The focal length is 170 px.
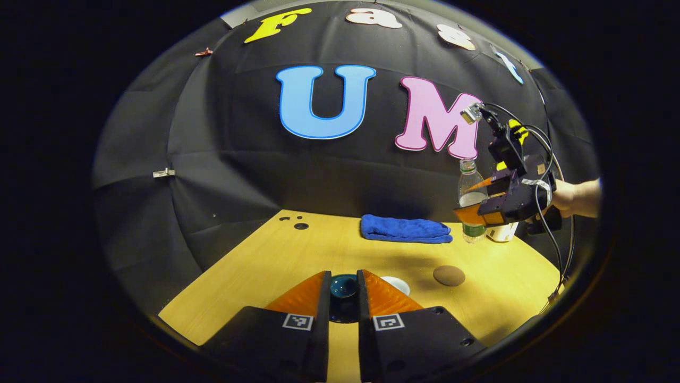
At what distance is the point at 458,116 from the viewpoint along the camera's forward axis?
0.46 m

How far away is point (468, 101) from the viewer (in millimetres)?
420

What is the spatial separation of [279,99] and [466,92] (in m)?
0.70

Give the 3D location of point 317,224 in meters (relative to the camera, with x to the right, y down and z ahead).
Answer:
(-0.102, 0.130, 0.663)

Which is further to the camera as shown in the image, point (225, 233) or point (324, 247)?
point (225, 233)

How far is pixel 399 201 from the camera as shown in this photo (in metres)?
0.67

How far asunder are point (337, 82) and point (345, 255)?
0.62 m

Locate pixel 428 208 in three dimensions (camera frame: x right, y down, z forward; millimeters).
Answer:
(359, 62, 666)

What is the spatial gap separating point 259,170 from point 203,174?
25.5 centimetres

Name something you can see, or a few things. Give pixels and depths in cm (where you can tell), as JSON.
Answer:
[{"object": "yellow wooden table", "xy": [329, 250], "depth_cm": 49.7}, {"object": "clear plastic water bottle", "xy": [468, 199]}, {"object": "round brown coaster", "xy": [449, 275], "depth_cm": 35.4}, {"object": "open white teacup", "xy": [397, 284]}, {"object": "dark teal round teacup lid", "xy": [343, 287], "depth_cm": 11.1}]

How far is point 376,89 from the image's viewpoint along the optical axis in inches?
18.34

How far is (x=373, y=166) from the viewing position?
23.74 inches

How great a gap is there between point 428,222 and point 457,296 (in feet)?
1.41

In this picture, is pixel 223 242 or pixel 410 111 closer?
pixel 410 111

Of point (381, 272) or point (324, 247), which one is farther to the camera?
point (324, 247)

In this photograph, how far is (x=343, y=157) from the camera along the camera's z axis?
1.949ft

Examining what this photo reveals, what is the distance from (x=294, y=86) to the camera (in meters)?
0.46

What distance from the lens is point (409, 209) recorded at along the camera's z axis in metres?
0.68
